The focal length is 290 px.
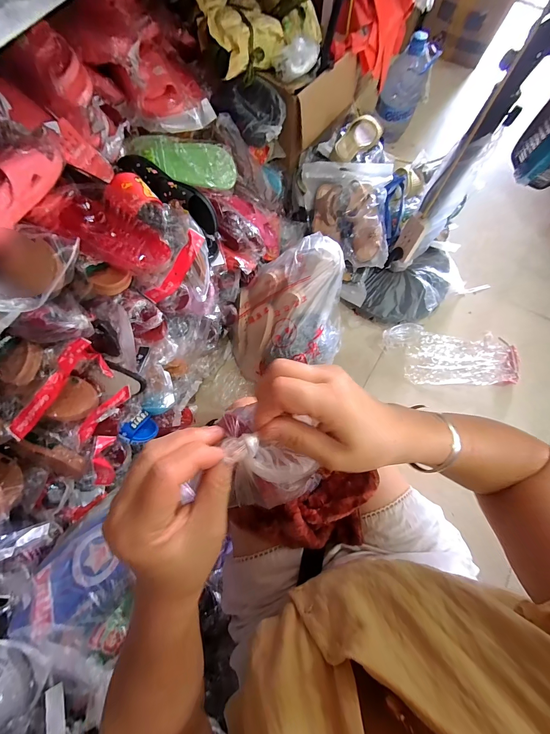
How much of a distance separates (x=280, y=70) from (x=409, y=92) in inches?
27.64

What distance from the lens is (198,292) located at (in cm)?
65.7

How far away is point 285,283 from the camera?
0.805m

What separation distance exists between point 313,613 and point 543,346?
128.6 cm

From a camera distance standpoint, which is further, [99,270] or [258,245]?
[258,245]

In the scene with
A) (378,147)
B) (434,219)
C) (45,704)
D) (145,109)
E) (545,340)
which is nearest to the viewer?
(45,704)

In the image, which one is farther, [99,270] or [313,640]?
[99,270]

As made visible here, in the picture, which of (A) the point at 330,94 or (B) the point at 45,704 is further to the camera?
(A) the point at 330,94

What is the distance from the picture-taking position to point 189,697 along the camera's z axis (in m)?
0.232

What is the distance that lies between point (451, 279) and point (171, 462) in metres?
1.174

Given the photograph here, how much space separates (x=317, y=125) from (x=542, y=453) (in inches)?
40.21

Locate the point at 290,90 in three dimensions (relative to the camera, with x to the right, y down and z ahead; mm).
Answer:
(40, -727, 757)

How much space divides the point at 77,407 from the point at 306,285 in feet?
2.031

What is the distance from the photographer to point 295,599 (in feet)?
1.091

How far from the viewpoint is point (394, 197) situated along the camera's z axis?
95.6 centimetres

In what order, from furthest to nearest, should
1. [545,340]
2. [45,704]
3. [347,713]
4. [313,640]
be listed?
[545,340]
[45,704]
[313,640]
[347,713]

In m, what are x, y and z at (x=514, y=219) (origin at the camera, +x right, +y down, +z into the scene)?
(0.936, -0.574, 1.123)

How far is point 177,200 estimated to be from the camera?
2.122 feet

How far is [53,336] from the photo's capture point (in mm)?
492

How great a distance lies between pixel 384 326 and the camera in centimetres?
101.5

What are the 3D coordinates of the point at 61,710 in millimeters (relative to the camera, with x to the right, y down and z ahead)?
(-321, 516, 433)

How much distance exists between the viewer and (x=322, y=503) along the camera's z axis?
1.430 feet

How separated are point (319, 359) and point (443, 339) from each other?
1.656 ft
